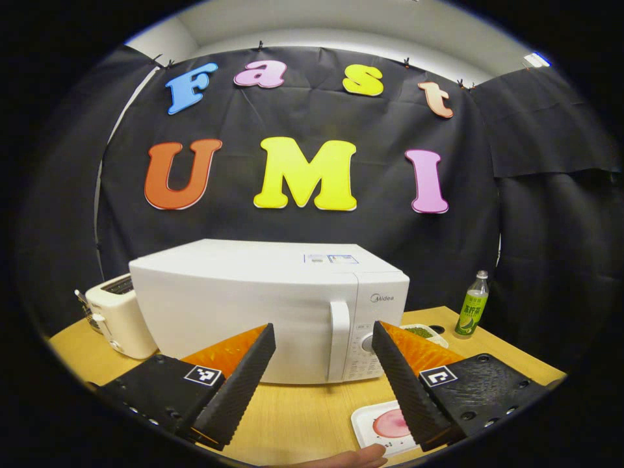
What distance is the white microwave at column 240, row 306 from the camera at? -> 0.231 m
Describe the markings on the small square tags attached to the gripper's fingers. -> Black-and-white square marker patterns
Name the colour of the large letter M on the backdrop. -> The large letter M is yellow.
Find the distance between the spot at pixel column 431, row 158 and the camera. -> 0.697 m
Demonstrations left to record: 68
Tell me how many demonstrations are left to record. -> 68 demonstrations
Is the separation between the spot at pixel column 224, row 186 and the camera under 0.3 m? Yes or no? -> no
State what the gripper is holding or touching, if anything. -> The gripper is open and isn't holding anything.
